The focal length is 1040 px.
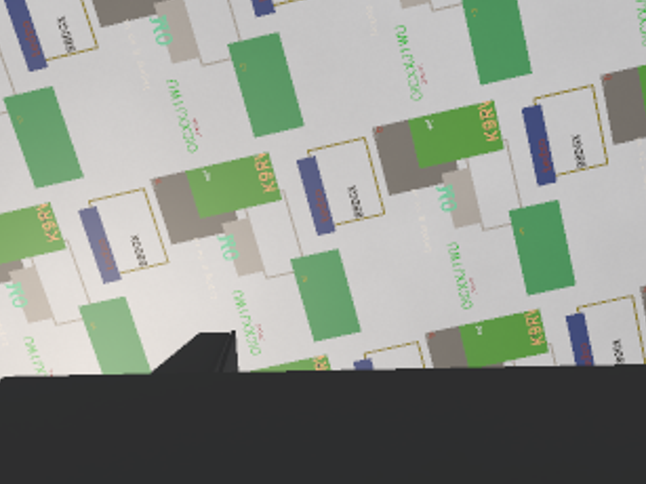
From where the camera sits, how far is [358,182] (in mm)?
244

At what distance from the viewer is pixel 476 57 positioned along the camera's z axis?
0.232m

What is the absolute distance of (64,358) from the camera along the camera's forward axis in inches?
10.52

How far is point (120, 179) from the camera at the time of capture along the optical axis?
0.817 ft

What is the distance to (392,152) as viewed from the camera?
241mm

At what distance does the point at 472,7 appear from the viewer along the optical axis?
8.96 inches

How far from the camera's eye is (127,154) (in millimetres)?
247

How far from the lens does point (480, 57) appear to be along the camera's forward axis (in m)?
0.231

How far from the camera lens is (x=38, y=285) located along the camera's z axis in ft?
0.854
